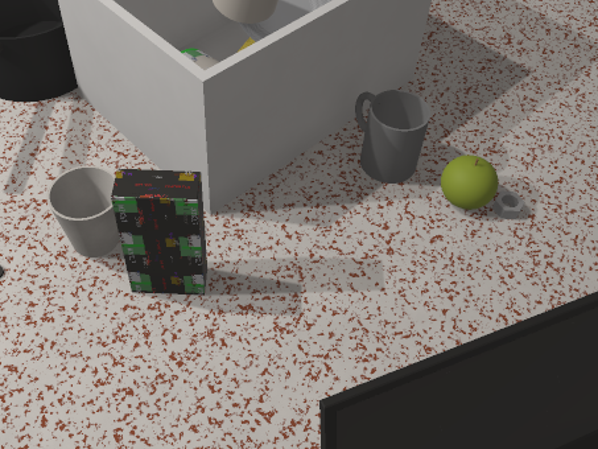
The nearer to the camera, of the nut seen at x=511, y=201 and the pot seen at x=8, y=13, is the nut.
The point at x=388, y=177 is at a depth of 92.6 cm.
When the point at x=111, y=66 and the point at x=365, y=432 are compared by camera distance, the farther is the point at x=111, y=66.
Between the point at x=235, y=19 and the point at x=588, y=444, the greater distance from the camera belongs to the point at x=235, y=19.
From the pot seen at x=8, y=13 to the nut seen at x=511, y=201 it is 80.6 cm.
Looking through the camera, the point at x=73, y=0 is about 84.1 cm away.
In camera coordinates, the point at x=83, y=307 has a depth of 79.1 cm.
